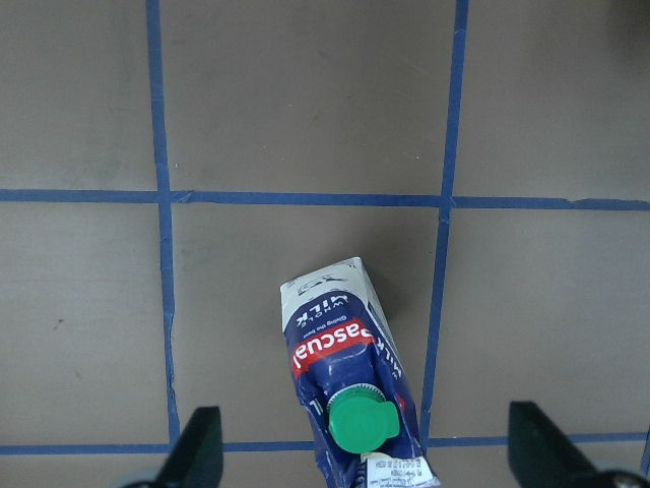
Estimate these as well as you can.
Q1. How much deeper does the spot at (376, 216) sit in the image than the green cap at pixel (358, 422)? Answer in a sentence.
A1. The spot at (376, 216) is more remote from the camera than the green cap at pixel (358, 422) by 0.170 m.

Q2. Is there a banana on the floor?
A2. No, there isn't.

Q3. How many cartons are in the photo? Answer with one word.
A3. One

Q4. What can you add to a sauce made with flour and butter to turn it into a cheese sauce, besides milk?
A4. Grated cheese

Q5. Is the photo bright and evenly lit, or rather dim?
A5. The photo is rather dim, with soft shadows on the surface.

